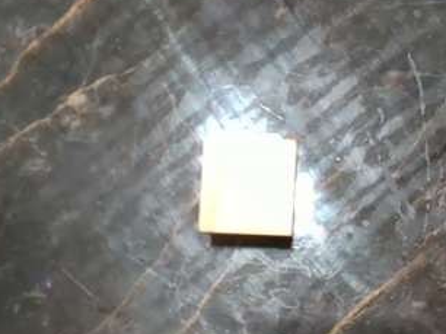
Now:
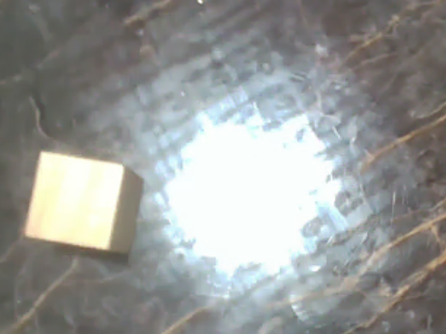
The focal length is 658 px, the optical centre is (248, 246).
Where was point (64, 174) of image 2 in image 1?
[233, 159]
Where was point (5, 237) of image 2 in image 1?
[155, 237]
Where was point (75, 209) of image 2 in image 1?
[249, 196]
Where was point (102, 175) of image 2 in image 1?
[275, 155]
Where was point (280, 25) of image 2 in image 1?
out of view
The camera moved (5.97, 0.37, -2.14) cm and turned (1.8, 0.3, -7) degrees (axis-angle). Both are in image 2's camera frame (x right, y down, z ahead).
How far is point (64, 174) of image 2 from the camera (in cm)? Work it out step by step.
Match in image 1: (233, 159)
Lens distortion: small
With the camera's turn undone = (233, 159) rotated by (-1.8, -0.3, 7) degrees = (239, 179)
Parallax in x = 239 - 64 = 175 px
Pixels from centre = 239 - 248 = -9 px
Depth = (focal length · move right - pixels from centre · move ahead) / parallax = (658 · 5.97 - (-9) · (-2.14)) / 175 = (3928.26 - 19.26) / 175 = 3909 / 175 = 22.3 cm
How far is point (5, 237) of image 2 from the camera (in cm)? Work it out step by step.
Match in image 1: (155, 237)
Lens distortion: small
With the camera's turn undone = (155, 237) rotated by (-1.8, -0.3, 7) degrees = (152, 246)
Parallax in x = 152 - 5 = 147 px
Pixels from centre = 152 - 248 = -96 px
Depth = (focal length · move right - pixels from centre · move ahead) / parallax = (658 · 5.97 - (-96) · (-2.14)) / 147 = (3928.26 - 205.44) / 147 = 3722.82 / 147 = 25.3 cm
